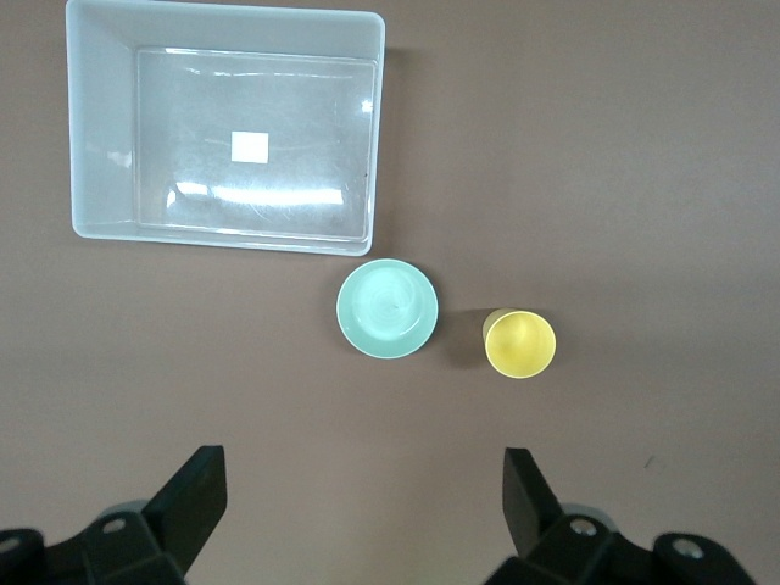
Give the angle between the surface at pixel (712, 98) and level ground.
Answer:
0 degrees.
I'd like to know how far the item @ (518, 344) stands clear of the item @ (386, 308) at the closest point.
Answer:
5.2 cm.
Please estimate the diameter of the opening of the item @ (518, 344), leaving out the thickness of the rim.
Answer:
6.9 cm.
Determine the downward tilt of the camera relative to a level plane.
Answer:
83 degrees.
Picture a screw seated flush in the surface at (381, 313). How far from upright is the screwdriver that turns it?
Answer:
1 degree.
